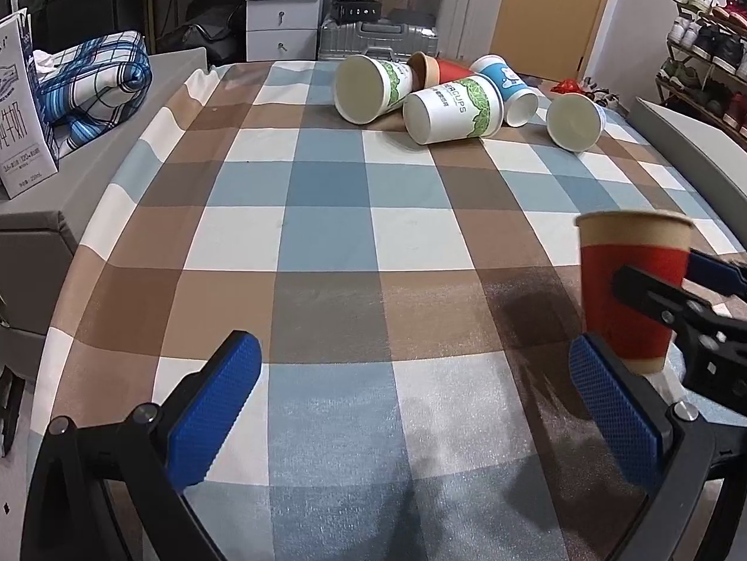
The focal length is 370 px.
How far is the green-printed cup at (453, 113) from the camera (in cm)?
35.7
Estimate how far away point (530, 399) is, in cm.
17.2
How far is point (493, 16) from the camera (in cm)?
144.5
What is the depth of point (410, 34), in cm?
126.2
